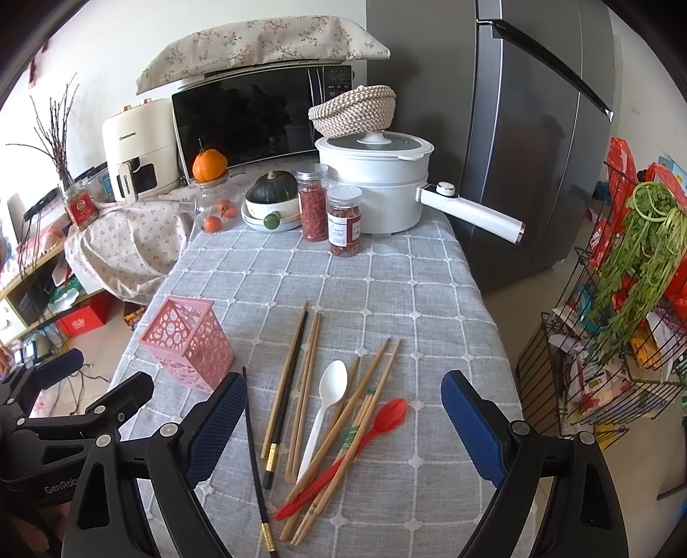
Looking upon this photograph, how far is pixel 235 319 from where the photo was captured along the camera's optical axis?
0.379m

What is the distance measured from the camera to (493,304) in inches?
30.85

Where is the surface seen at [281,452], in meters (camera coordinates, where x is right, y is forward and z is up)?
(-0.068, 0.245, -0.161)

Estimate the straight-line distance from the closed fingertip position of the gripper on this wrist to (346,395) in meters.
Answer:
0.180

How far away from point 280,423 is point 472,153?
0.621 meters

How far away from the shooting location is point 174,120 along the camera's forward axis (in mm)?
418

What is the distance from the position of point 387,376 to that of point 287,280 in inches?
9.25

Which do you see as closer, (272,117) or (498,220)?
(498,220)

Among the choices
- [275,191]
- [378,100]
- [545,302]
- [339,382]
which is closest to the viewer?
[339,382]

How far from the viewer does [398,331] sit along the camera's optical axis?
0.360 metres

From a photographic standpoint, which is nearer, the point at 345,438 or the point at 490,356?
the point at 345,438

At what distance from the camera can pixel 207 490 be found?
204mm

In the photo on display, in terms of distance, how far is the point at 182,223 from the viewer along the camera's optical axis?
587 mm

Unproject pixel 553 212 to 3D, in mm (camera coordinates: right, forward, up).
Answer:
(710, 656, 304)

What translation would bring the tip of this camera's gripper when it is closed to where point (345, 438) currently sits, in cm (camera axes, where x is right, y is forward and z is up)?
(-0.1, 12.5, -10.9)

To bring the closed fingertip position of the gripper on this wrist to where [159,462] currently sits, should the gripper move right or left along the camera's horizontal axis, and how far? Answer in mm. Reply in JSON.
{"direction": "left", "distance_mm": 55}

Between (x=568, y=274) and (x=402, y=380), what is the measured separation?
46.65 inches

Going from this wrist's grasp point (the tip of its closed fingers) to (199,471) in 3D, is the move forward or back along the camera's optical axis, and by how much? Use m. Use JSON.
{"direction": "back", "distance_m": 0.066}

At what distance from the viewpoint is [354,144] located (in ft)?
1.452

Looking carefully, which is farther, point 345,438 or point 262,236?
point 262,236

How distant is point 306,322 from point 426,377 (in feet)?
0.596

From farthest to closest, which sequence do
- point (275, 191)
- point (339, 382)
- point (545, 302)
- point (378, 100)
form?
point (545, 302), point (275, 191), point (378, 100), point (339, 382)

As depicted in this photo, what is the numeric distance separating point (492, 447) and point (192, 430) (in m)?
0.097

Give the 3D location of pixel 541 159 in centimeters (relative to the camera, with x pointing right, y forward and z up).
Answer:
(51.9, 47.8, 37.8)

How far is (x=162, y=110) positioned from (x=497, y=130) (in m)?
0.815

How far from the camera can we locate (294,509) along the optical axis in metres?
0.193

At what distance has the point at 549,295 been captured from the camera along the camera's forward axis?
818 mm
